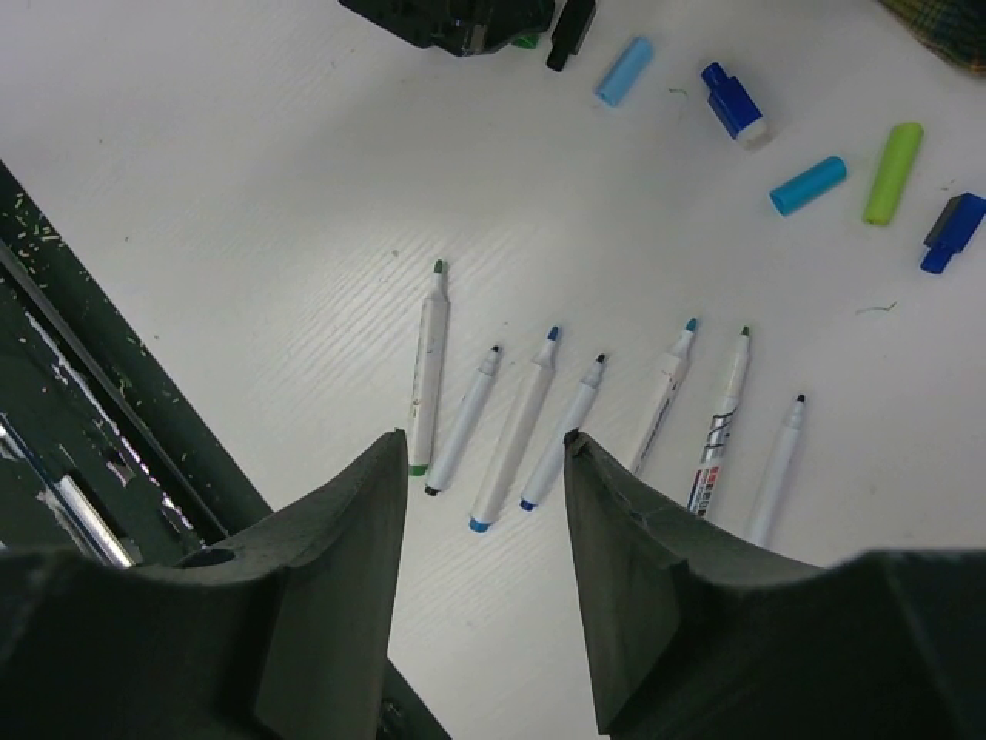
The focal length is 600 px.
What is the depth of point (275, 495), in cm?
34.1
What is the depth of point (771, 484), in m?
0.281
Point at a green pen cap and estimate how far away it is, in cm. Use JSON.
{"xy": [902, 147], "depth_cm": 25.6}
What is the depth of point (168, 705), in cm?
4.4
